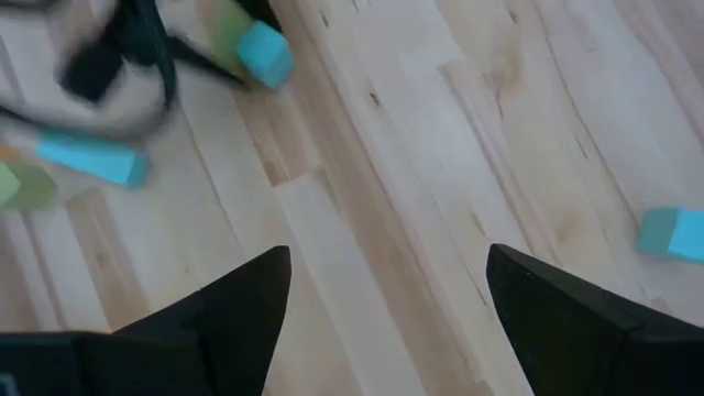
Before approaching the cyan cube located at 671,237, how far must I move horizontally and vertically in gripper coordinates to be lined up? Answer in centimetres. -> Right: 18.1 centimetres; down: 4.1 centimetres
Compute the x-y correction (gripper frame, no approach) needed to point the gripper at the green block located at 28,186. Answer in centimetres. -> Left: 27.9 centimetres; down: 3.5 centimetres
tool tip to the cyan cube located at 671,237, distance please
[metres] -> ~0.211 metres
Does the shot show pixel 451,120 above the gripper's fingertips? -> Yes
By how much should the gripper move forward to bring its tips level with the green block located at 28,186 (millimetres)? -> ~177 millimetres
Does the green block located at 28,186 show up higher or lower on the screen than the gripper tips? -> Higher
